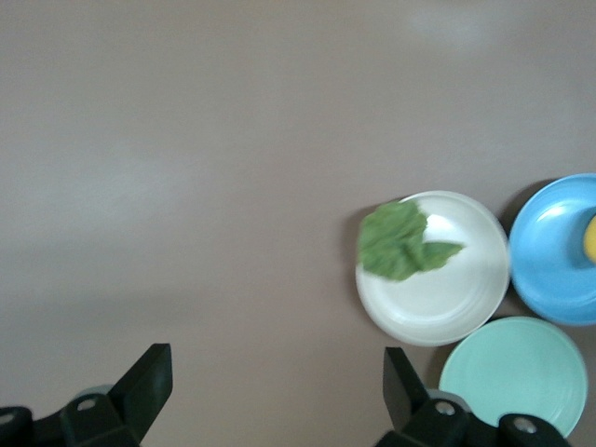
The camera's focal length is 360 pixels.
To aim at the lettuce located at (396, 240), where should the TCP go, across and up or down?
right by 5.2 inches; up by 0.8 inches

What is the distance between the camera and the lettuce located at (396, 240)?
roughly 18.2 inches

